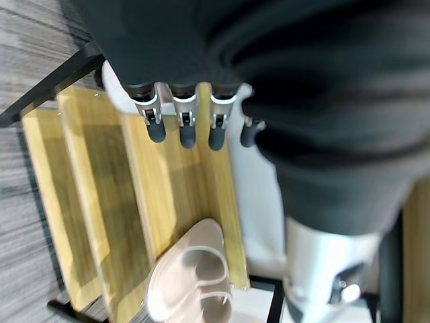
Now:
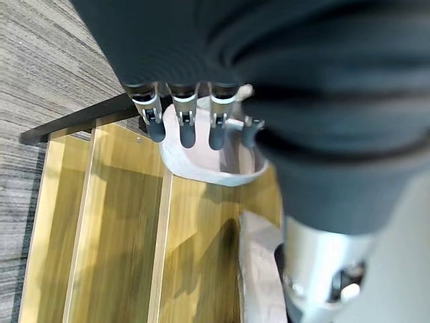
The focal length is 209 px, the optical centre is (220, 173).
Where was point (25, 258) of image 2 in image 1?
[44, 220]
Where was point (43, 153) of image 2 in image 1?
[21, 132]
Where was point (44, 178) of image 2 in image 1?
[32, 153]
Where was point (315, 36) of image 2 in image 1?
on the gripper
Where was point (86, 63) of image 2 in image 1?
[23, 33]
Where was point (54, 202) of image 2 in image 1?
[48, 169]
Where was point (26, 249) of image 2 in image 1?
[42, 213]
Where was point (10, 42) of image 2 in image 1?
out of view
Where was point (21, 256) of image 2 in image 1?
[41, 219]
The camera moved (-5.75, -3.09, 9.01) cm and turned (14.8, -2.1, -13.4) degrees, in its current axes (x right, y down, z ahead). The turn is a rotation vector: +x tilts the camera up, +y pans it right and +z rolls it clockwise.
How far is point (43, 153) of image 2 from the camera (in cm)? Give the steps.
Same point in image 1: (21, 132)
Lens distortion: small
Corrected for the turn = (21, 132) rotated by (-14.8, 2.1, 13.4) degrees = (51, 146)
Disparity in x = 51 − 43 = 8 px, too small to triangulate
Estimated depth ≈ 50.5 cm
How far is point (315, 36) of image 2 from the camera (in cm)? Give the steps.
Same point in image 1: it moves with the camera, so can't triangulate
Estimated depth ≈ 4.5 cm
